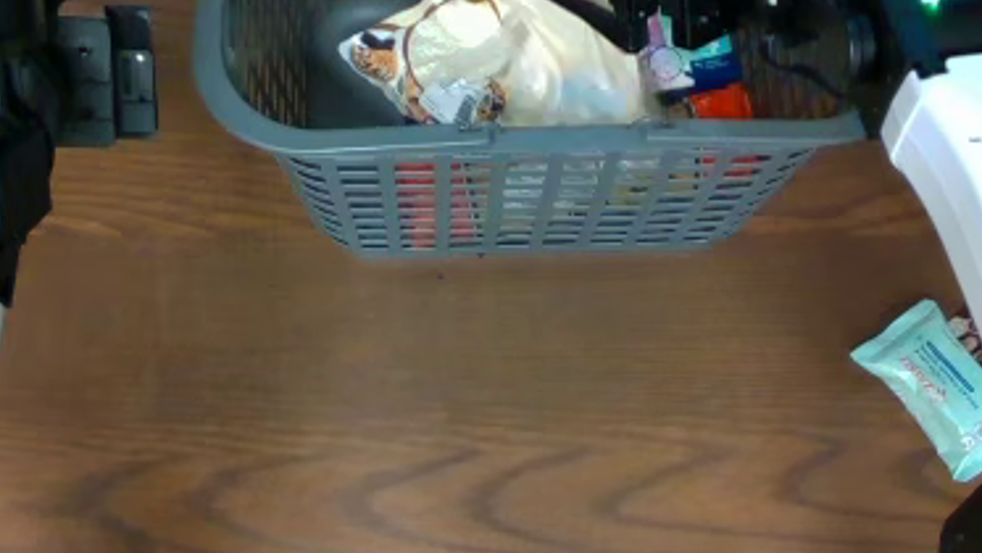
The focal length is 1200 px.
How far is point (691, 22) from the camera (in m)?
0.681
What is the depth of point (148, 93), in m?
0.621
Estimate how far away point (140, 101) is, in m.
0.622
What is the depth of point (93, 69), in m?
0.590
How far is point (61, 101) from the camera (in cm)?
55.0
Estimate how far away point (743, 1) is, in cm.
66.8
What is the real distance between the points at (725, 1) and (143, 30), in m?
0.320
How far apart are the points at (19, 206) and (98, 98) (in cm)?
16.4
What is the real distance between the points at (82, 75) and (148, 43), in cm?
4.3
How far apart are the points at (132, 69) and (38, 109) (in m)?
0.130
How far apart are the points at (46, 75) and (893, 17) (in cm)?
38.2
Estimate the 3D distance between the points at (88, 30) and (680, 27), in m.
0.323
